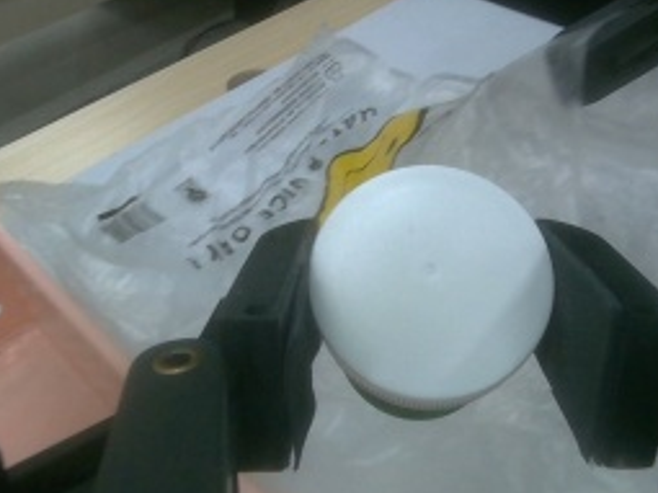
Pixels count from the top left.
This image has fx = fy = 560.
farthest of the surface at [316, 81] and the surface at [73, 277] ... surface at [316, 81]
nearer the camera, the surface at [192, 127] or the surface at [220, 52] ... surface at [192, 127]
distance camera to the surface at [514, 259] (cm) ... 8
